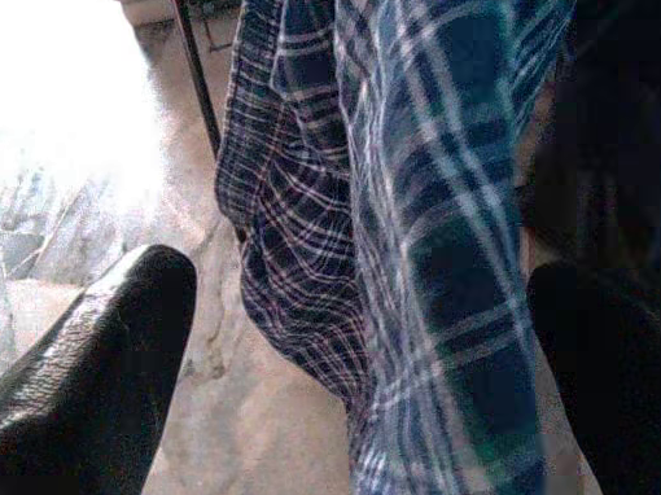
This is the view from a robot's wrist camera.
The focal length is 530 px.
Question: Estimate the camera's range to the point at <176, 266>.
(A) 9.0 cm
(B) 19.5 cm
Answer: A

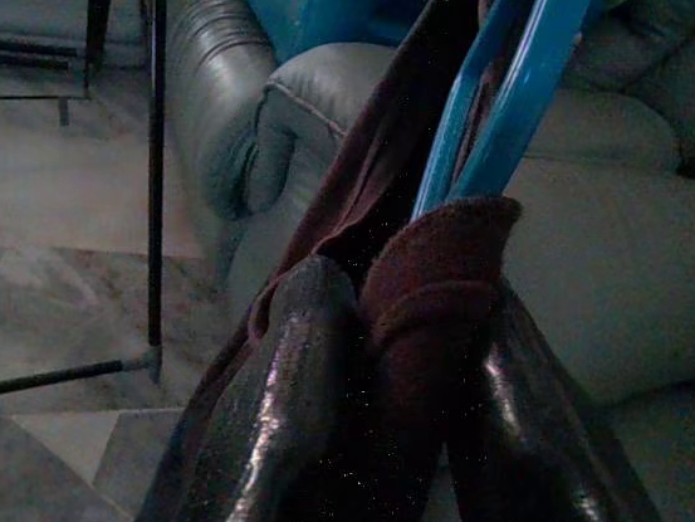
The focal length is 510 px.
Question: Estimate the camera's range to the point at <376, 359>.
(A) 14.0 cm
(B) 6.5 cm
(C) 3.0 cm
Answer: B

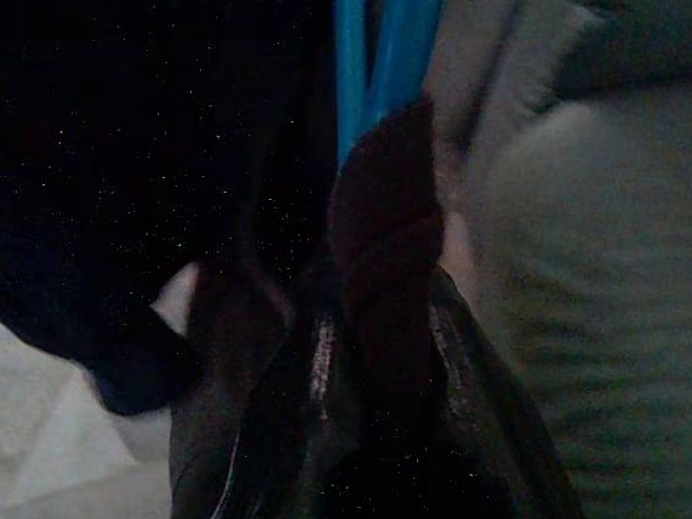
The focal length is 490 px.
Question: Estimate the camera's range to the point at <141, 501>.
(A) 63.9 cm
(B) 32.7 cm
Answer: A

